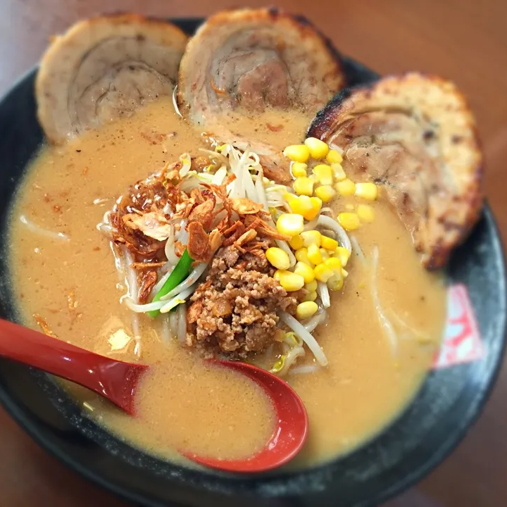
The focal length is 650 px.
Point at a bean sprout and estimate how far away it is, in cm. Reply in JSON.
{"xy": [379, 305], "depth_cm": 26.4}
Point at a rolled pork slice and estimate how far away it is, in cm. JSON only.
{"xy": [412, 155], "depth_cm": 27.0}
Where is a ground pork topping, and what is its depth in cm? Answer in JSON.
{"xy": [236, 305], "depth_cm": 24.3}
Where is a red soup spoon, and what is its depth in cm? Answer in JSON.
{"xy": [72, 362], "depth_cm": 22.3}
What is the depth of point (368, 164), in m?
0.287
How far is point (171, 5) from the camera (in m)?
0.339
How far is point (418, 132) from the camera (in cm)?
26.3
